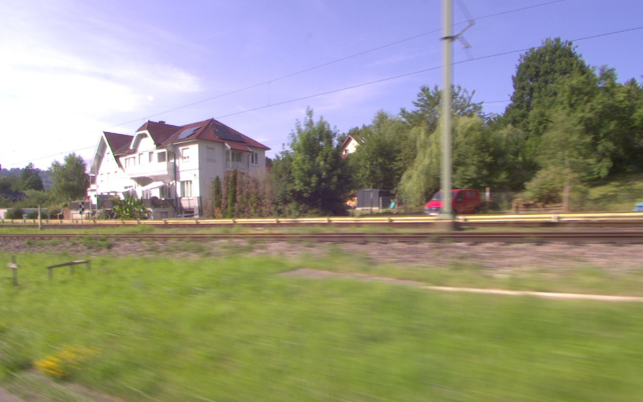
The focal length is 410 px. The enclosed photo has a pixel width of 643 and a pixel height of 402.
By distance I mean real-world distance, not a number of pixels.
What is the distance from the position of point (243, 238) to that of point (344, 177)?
748 inches

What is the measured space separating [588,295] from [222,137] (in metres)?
47.1

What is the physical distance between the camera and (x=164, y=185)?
5145 cm

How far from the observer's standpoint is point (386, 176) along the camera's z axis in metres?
45.7

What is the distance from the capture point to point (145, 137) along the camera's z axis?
5182 cm

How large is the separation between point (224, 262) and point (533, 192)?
2015 cm

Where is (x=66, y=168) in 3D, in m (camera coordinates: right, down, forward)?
(-43.86, -5.38, 74.56)

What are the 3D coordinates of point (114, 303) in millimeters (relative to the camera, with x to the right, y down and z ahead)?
(-3077, 1478, 6294)

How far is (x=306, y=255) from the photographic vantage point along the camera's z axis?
28.6 ft

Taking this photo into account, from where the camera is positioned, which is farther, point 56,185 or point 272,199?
point 56,185

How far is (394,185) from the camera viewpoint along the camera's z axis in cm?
4530

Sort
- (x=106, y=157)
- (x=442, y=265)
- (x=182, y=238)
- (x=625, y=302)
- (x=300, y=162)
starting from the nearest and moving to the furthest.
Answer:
(x=625, y=302) < (x=442, y=265) < (x=182, y=238) < (x=300, y=162) < (x=106, y=157)

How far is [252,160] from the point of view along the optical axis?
52470 millimetres

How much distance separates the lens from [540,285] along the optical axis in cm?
581

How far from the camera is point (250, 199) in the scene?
32.8 m

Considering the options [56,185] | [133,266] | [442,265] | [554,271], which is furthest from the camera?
[56,185]

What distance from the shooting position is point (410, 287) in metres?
5.88

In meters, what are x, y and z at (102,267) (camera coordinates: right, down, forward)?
(-5.12, 1.50, 9.93)

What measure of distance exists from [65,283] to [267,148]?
46011 mm

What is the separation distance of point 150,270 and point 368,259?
4227mm

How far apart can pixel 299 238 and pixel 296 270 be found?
3249 millimetres

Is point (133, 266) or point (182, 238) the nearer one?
point (133, 266)

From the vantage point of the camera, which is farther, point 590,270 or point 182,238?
point 182,238
